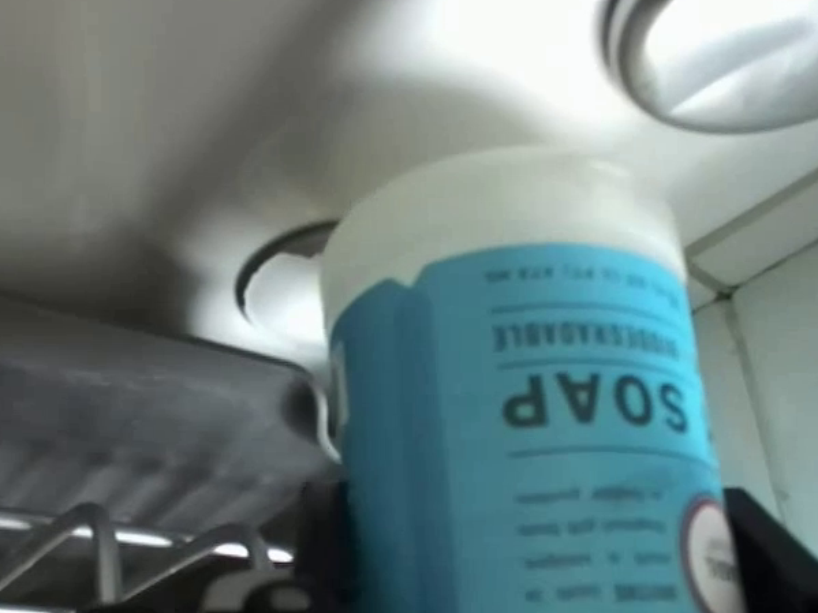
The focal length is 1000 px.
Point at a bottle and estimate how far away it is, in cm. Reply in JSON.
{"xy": [549, 575], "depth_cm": 13.4}
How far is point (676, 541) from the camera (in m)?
0.14
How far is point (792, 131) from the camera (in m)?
0.17
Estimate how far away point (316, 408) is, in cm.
21.5
